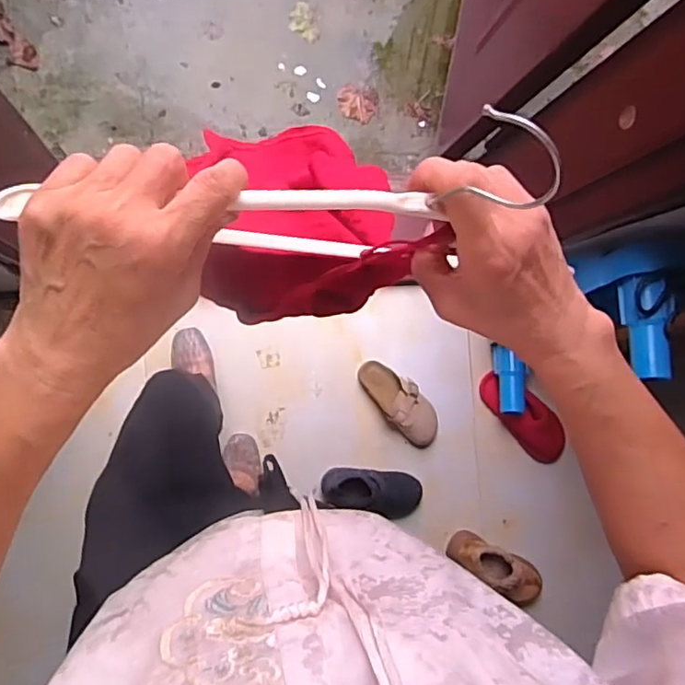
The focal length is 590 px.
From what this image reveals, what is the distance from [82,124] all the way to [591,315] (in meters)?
1.22

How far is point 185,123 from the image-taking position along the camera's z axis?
4.223ft

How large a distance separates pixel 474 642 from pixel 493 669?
18 millimetres

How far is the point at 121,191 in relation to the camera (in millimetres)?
274

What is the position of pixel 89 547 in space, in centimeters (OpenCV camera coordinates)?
(-28.0, 22.7, 65.6)

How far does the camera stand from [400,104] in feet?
4.59

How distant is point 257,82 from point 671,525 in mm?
1264

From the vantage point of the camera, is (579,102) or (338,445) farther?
(338,445)

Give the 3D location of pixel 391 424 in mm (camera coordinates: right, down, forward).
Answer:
(114, 192, 1378)

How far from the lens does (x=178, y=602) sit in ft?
1.10

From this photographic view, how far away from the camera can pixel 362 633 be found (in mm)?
301

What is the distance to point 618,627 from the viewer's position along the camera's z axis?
35.8cm

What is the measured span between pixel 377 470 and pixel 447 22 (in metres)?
1.08

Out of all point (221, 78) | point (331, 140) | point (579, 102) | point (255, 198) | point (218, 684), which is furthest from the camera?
point (221, 78)

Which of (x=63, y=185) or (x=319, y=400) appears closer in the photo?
(x=63, y=185)

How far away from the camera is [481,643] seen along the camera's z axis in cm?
30.0

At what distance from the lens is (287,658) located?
27.9cm

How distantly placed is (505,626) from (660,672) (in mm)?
77

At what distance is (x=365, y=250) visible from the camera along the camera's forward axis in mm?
399

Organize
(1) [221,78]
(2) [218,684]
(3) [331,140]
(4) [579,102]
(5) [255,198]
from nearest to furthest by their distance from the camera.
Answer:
(2) [218,684] < (5) [255,198] < (3) [331,140] < (4) [579,102] < (1) [221,78]

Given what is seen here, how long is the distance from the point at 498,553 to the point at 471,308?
1142 millimetres

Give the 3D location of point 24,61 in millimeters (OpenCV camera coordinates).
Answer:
(-658, -582, 1231)

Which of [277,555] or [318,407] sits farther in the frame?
[318,407]
